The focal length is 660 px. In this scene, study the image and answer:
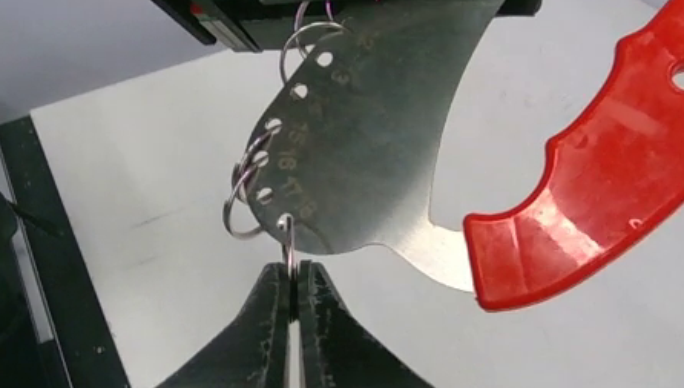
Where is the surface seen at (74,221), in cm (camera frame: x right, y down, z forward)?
(-23.1, 2.4, 55.6)

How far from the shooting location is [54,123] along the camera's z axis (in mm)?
644

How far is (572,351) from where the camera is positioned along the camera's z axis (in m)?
0.48

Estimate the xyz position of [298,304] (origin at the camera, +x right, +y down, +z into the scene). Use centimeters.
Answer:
(-0.8, 2.0, 11.8)

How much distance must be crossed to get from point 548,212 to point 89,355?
1.371 ft

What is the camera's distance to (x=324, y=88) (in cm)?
15.8

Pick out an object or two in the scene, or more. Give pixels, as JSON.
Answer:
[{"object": "thin silver strip", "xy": [290, 247]}]

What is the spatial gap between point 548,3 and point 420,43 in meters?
0.72

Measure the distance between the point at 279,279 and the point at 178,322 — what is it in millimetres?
383

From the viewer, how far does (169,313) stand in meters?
0.49

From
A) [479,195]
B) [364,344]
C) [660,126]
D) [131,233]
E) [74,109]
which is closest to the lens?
[364,344]

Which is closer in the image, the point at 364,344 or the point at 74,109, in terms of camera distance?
the point at 364,344

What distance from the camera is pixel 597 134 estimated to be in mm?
132

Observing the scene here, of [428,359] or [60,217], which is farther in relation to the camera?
[60,217]

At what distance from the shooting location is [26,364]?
454 millimetres

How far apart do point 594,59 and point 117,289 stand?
0.55 meters

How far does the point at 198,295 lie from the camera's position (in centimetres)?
50.6

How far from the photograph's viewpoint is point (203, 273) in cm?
52.0
